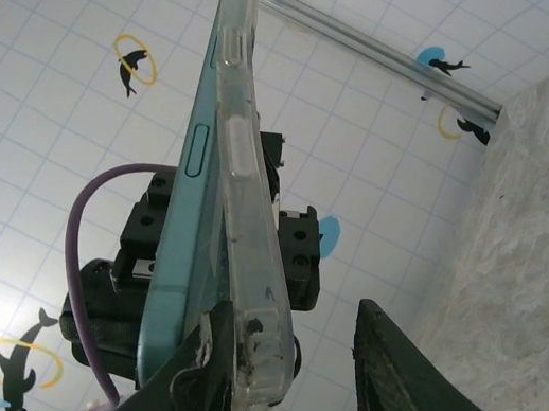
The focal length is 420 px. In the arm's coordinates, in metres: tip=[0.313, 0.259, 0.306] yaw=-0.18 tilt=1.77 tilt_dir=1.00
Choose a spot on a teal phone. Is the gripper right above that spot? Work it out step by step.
Teal phone: pixel (180, 203)
Spot straight below the gripper: right of the picture
Error right in the picture ≈ 0.010 m, after correcting for the viewing angle (in raw pixels, the point is left of the landing spot)
Error up in the picture ≈ 0.006 m
Picture right, in the arm's axes = (cos(yaw), sin(yaw)) = (cos(-0.18), sin(-0.18)) = (0.984, -0.179)
Picture up, in the arm's axes = (-sin(yaw), cos(yaw)) = (0.179, 0.984)
Move = error right × picture right + error up × picture up = 0.010 × (0.984, -0.179) + 0.006 × (0.179, 0.984) = (0.011, 0.004) m
New position = tip + move = (0.313, 0.259) + (0.011, 0.004) = (0.324, 0.263) m
Length of the move = √(0.011² + 0.004²) = 0.012 m
Lined up (within 0.02 m)? 0.012 < 0.02, so yes
